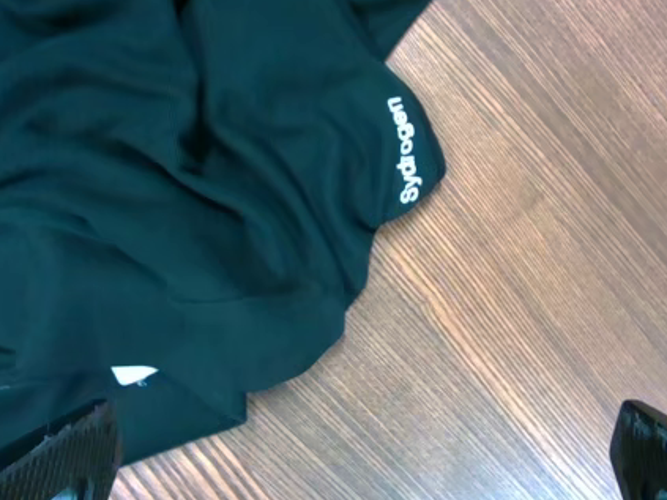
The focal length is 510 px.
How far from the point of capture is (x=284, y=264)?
0.231m

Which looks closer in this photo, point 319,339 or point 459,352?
point 319,339

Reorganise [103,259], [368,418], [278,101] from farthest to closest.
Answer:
[368,418], [278,101], [103,259]

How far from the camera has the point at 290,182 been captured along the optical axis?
243mm

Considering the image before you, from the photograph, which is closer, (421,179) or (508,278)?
(421,179)

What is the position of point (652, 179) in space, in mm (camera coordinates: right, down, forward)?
(199, -44, 305)

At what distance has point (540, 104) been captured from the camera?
0.294 metres

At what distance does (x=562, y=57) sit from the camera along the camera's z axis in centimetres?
29.7

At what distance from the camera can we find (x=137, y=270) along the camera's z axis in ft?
0.687

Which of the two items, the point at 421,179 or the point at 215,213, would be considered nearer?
the point at 215,213

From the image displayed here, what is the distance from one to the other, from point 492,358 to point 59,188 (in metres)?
0.227

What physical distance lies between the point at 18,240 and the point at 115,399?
0.084m

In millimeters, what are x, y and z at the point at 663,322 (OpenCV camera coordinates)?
(204, 45, 302)

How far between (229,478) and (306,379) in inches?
2.38

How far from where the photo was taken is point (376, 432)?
0.270 m

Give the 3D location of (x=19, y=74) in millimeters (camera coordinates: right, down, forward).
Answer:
(-129, -72, 218)

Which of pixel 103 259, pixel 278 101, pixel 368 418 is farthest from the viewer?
pixel 368 418

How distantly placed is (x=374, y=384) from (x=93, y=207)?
0.159m

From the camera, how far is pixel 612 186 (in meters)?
0.300

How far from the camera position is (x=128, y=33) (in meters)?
0.211

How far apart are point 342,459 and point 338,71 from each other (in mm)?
193

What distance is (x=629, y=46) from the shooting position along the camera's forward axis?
0.306 m

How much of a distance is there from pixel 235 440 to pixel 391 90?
18.6 cm
